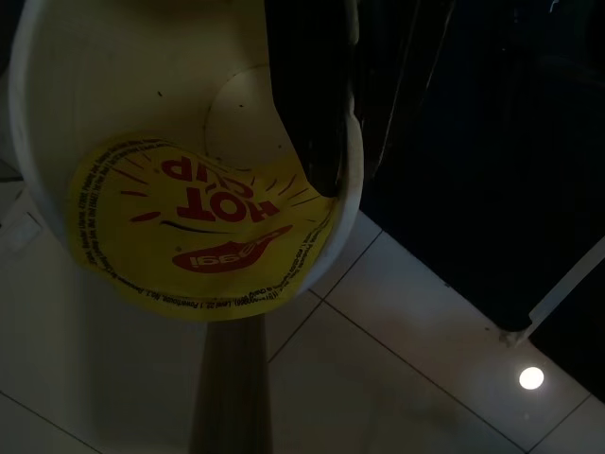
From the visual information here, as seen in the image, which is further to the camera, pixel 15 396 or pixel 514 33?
pixel 15 396

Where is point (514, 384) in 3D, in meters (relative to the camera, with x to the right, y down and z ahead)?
(0.445, 0.317, 0.782)

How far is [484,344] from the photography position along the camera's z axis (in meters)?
0.762

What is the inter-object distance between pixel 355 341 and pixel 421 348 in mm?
134

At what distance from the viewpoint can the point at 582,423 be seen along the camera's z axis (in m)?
0.801

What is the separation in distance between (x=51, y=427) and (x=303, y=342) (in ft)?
1.963

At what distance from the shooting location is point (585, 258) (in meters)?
0.717

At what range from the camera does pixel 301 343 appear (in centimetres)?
77.5

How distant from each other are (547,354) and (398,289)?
0.343 metres

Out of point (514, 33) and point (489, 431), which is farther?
point (489, 431)

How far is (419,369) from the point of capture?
78.0 centimetres

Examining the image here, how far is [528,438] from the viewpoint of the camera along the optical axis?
81.1cm

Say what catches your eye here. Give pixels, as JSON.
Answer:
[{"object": "white noodle cup", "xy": [142, 113]}]

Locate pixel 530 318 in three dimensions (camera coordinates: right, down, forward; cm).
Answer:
(45.7, 17.0, 74.7)

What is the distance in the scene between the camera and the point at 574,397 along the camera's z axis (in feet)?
2.584

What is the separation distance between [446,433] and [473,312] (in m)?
0.286

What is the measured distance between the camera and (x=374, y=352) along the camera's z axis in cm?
77.4
